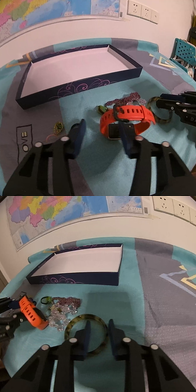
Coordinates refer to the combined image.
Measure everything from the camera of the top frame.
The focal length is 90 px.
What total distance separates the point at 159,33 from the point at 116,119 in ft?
2.240

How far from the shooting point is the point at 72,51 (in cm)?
28.1

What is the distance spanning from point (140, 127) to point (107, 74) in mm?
114

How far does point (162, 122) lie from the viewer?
13.5cm

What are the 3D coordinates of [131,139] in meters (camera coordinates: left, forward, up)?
(-0.030, 0.074, -0.038)

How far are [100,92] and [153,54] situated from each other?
395 mm

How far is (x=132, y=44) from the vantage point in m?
0.405

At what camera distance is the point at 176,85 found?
214mm

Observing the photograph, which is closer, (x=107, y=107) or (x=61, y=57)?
(x=107, y=107)

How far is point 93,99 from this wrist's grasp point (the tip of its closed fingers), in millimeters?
52

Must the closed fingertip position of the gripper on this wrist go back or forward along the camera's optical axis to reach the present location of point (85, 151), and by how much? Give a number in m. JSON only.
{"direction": "back", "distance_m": 0.020}

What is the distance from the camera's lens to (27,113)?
14.3 centimetres

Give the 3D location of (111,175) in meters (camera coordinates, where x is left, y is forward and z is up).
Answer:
(-0.016, 0.087, -0.099)

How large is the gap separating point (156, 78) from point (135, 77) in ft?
0.245

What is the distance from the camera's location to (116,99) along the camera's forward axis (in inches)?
6.73

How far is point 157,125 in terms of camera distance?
13.4cm

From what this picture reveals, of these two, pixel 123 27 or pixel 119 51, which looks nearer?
pixel 119 51

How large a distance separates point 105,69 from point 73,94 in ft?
0.373

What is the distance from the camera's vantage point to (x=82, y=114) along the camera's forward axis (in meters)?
0.151

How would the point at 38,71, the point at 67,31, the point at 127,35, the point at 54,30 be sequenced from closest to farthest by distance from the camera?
the point at 38,71, the point at 54,30, the point at 67,31, the point at 127,35

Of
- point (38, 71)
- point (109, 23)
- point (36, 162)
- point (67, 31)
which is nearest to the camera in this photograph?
point (36, 162)

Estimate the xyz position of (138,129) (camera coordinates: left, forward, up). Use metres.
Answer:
(-0.057, 0.118, -0.045)

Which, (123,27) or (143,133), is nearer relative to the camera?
(143,133)

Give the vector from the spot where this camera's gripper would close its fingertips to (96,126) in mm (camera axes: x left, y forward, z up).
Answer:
(8, 5, -10)

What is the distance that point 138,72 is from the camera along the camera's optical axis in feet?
0.690

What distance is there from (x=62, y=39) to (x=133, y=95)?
0.338 metres

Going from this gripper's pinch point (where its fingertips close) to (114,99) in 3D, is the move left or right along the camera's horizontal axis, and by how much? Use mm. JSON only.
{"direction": "right", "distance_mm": 26}
